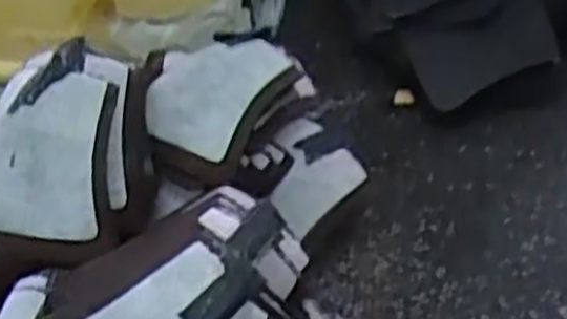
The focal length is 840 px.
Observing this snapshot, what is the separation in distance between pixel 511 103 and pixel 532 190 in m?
0.060

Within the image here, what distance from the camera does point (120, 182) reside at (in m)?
0.348

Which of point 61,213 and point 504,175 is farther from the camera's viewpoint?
point 504,175

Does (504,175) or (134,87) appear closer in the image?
(134,87)

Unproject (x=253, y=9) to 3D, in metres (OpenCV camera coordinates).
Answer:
(-0.019, -0.097, 0.545)

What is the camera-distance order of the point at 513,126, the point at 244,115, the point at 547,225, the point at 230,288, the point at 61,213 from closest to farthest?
the point at 230,288 < the point at 61,213 < the point at 244,115 < the point at 547,225 < the point at 513,126

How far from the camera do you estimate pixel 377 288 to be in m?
0.391

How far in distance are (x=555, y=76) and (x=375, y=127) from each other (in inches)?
4.21

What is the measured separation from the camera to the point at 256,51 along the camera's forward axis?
0.382 metres

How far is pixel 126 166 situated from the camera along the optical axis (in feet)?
1.158

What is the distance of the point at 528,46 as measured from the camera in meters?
0.493

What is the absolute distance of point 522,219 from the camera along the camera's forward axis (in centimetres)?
41.7

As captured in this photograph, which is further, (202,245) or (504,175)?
(504,175)

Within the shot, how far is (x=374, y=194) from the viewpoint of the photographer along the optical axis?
436 mm

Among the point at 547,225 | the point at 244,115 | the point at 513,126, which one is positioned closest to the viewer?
the point at 244,115

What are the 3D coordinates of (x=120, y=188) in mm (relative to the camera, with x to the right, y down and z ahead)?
(-67, 12, 348)

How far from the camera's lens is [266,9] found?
1.754 feet

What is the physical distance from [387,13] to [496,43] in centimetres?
6.6

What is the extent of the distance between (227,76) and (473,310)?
151mm

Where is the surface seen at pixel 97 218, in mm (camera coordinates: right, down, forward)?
(-73, 23, 334)

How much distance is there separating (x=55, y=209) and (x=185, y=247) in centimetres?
7.0

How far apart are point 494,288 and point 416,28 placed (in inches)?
7.00

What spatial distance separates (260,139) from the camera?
390 mm
